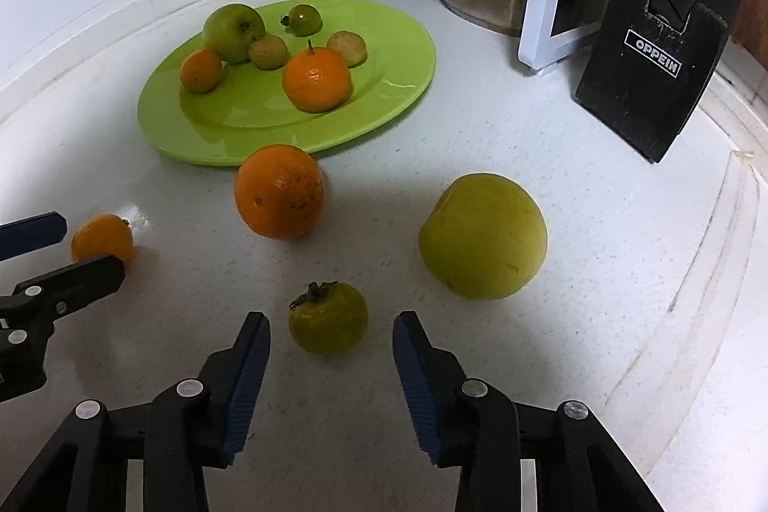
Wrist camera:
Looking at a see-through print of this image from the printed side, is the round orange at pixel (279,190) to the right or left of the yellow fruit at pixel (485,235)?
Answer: left
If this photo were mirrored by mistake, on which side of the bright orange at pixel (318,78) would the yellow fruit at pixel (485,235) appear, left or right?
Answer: left
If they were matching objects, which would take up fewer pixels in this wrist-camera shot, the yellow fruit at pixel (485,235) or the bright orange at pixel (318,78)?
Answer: the bright orange
